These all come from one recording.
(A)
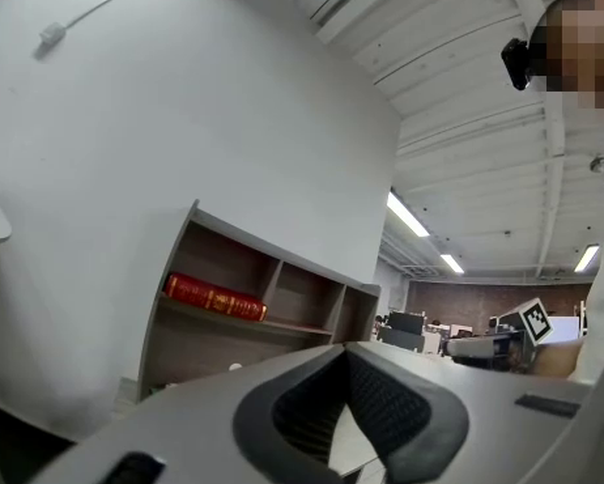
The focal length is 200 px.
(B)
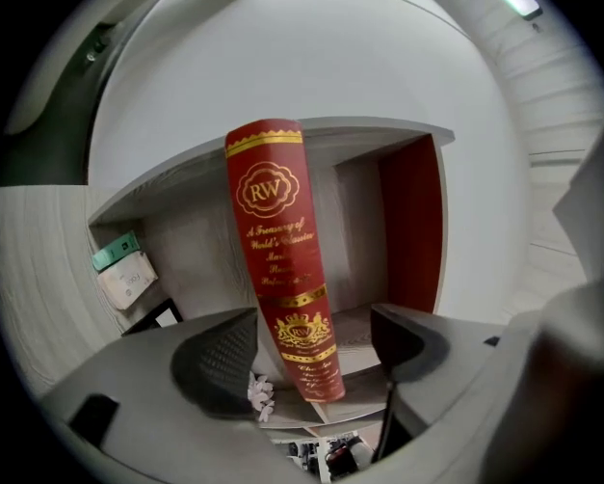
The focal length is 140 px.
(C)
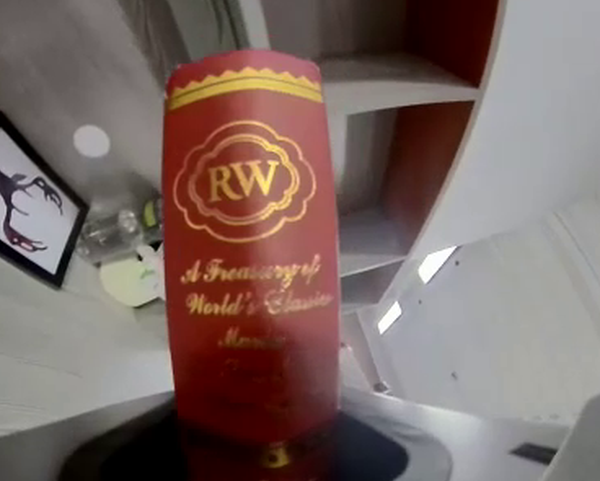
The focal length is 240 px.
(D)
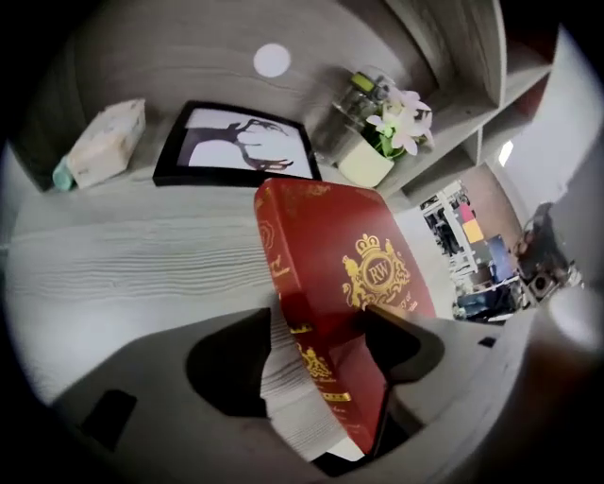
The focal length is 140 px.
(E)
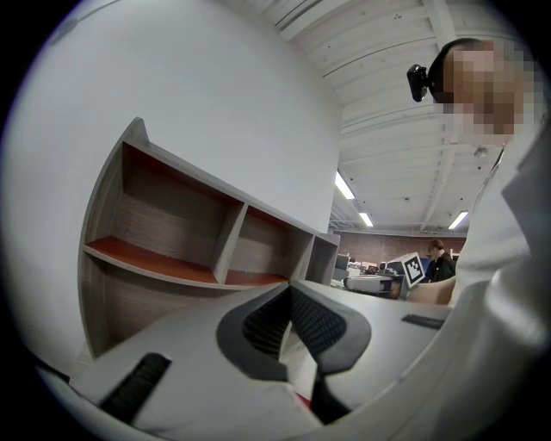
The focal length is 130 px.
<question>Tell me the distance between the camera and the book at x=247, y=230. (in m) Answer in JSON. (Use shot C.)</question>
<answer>{"result_m": 0.06}</answer>
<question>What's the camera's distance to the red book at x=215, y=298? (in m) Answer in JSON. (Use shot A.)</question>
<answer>{"result_m": 0.49}</answer>
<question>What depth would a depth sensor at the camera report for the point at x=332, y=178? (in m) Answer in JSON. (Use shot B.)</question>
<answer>{"result_m": 0.23}</answer>
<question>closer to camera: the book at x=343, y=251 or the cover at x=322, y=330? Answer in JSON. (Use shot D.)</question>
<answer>{"result": "cover"}</answer>
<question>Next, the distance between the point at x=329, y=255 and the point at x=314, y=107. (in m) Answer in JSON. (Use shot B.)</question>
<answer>{"result_m": 0.28}</answer>
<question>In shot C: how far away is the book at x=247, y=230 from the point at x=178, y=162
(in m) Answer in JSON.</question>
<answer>{"result_m": 0.03}</answer>
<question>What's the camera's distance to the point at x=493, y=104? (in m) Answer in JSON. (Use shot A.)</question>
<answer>{"result_m": 0.90}</answer>
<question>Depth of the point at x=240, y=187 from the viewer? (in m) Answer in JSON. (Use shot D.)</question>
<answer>{"result_m": 0.14}</answer>
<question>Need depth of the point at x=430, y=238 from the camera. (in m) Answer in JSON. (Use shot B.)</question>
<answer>{"result_m": 0.16}</answer>
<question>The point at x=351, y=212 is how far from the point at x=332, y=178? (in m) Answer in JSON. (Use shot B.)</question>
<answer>{"result_m": 0.07}</answer>
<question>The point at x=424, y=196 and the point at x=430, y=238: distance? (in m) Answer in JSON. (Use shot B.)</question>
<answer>{"result_m": 0.06}</answer>
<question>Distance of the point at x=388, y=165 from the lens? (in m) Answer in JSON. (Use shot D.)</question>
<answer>{"result_m": 0.24}</answer>
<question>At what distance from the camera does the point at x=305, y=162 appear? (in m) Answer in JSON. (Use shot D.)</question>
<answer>{"result_m": 0.19}</answer>
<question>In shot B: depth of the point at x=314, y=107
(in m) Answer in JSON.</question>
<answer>{"result_m": 0.21}</answer>
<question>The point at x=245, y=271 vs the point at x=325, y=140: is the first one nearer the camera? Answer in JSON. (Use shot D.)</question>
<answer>{"result": true}</answer>
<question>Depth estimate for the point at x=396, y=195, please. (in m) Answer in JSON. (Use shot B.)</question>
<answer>{"result_m": 0.21}</answer>
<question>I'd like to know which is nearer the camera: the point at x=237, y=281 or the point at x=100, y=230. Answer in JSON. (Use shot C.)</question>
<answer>{"result": "point at x=237, y=281"}</answer>
